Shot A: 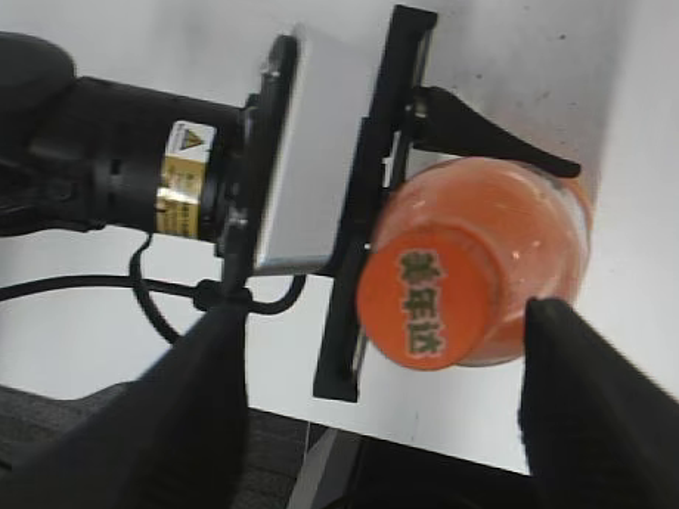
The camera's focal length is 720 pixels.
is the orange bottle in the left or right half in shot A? right
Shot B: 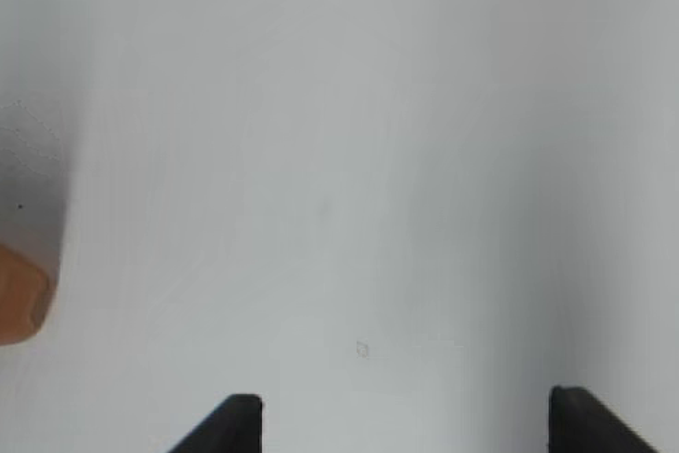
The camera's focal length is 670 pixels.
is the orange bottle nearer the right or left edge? left
